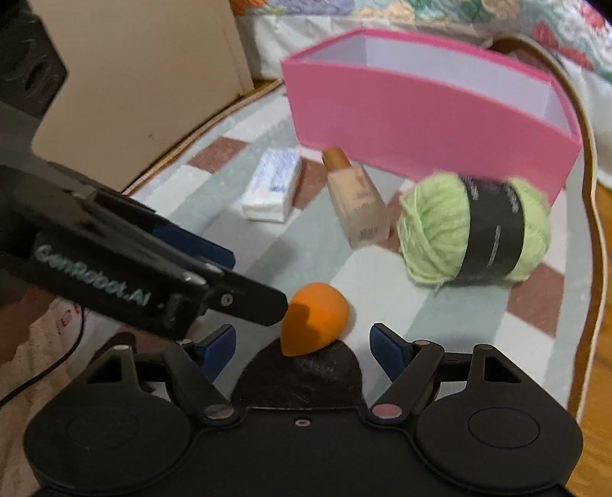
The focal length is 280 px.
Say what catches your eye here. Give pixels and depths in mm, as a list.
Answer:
- beige cabinet (134,77): 265 mm

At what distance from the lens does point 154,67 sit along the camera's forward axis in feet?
0.922

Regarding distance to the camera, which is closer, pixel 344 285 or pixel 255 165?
pixel 344 285

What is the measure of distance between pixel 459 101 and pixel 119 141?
388 mm

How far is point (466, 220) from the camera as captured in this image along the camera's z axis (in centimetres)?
14.3

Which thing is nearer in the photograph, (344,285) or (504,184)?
(504,184)

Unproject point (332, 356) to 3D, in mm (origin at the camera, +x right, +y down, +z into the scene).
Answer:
(20, 60, 179)

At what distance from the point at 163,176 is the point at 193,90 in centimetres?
15.3

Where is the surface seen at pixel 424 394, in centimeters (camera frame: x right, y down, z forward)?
(3.3, 3.5, 6.5)

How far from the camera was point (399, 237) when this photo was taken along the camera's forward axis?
198 mm

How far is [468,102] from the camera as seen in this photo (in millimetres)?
158

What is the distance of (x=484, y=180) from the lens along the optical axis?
5.94 inches

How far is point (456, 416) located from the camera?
0.162 feet

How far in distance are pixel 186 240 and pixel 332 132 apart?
0.193m

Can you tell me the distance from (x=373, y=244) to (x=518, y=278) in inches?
4.63

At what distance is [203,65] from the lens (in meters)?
0.342

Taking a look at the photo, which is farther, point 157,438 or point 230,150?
point 230,150

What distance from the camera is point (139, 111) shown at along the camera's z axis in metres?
0.300
